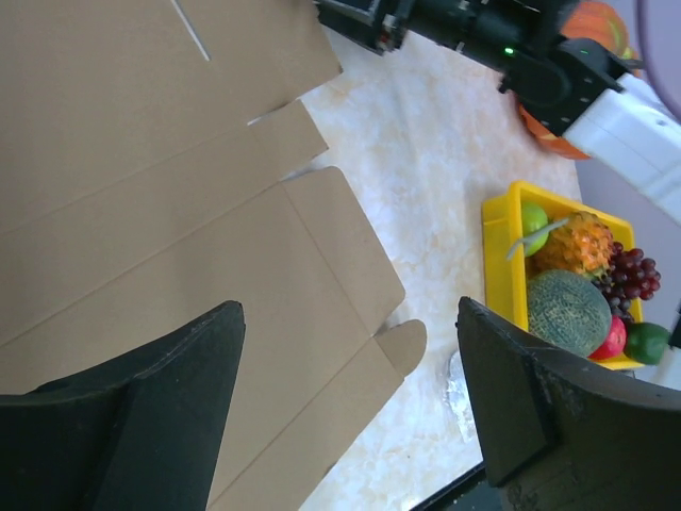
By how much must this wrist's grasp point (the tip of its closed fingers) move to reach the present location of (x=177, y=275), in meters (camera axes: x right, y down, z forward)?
(-0.133, -0.004, 0.174)

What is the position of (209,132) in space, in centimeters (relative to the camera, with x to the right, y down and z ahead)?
(-11.7, -10.5, 35.4)

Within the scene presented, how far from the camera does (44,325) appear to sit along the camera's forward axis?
26.9cm

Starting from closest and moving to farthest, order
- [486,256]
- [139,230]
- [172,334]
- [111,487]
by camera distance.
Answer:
1. [111,487]
2. [172,334]
3. [139,230]
4. [486,256]

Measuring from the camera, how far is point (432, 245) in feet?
1.656

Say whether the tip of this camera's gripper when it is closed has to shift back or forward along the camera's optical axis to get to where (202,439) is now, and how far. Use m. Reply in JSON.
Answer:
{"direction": "back", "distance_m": 0.041}

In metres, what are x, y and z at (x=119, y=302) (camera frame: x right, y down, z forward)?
(-0.163, 0.034, 0.297)

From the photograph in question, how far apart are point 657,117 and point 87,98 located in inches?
16.93

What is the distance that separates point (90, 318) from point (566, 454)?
303 mm

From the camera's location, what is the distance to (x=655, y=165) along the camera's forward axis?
1.068 feet

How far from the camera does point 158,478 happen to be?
0.084m

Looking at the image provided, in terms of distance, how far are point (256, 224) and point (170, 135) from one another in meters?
0.099

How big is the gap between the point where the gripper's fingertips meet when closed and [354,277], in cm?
27.8

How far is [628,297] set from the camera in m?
0.659

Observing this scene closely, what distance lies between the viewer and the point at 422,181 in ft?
1.669

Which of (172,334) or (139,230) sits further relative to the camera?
(139,230)

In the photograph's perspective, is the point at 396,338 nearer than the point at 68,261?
No

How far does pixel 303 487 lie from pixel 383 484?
3.76 inches

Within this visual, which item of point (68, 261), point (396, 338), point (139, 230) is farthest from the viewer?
point (396, 338)

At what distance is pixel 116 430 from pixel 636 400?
8.3cm

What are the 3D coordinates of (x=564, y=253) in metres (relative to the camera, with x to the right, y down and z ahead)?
(0.295, -0.003, 0.558)

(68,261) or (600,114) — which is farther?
(600,114)

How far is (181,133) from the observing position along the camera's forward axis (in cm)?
33.9

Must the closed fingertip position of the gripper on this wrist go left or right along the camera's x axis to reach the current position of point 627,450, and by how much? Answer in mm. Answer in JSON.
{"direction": "right", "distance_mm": 38}

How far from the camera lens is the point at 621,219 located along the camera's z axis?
71.3cm

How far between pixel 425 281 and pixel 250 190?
0.231 meters

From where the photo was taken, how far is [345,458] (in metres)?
0.393
